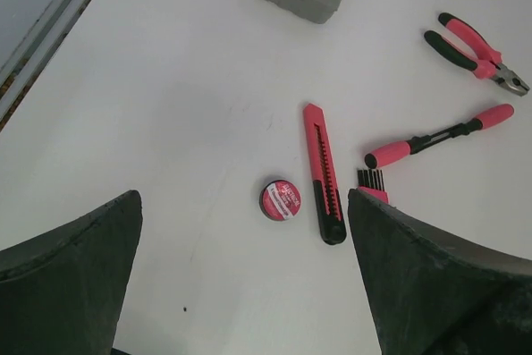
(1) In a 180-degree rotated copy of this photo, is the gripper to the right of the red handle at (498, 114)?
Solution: Yes.
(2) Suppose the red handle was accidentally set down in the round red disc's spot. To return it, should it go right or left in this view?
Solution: Right.
